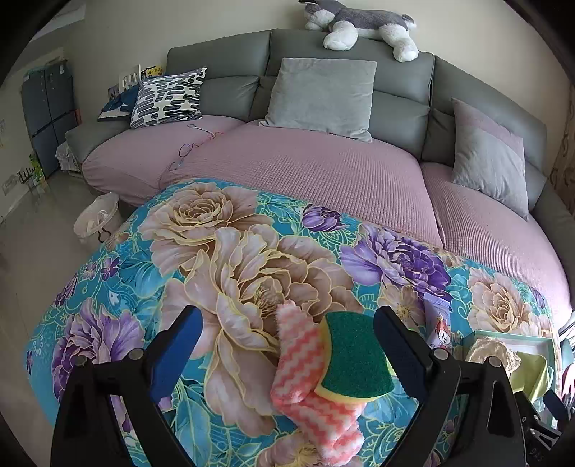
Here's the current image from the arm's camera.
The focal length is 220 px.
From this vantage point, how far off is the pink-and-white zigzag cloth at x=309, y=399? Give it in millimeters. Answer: 182 mm
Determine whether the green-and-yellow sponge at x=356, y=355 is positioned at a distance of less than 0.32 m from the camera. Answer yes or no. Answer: yes
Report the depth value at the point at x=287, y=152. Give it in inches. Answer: 22.0 in
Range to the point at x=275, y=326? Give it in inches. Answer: 10.0 in
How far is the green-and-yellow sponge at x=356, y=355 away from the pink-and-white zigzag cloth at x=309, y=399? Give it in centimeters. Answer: 6.5 cm
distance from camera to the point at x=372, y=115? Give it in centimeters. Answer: 70.0 cm
